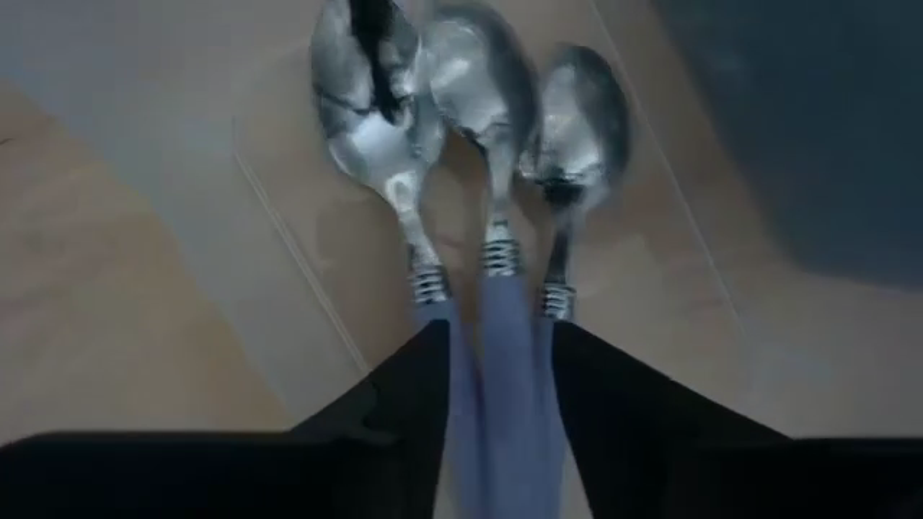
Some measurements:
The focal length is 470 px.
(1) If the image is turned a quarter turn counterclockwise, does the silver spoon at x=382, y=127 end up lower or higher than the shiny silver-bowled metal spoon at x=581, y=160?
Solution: lower
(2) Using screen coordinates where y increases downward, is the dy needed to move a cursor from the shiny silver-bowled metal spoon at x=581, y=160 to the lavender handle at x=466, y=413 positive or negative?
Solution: positive
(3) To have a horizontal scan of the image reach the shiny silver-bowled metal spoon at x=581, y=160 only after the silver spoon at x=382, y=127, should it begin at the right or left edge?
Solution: left
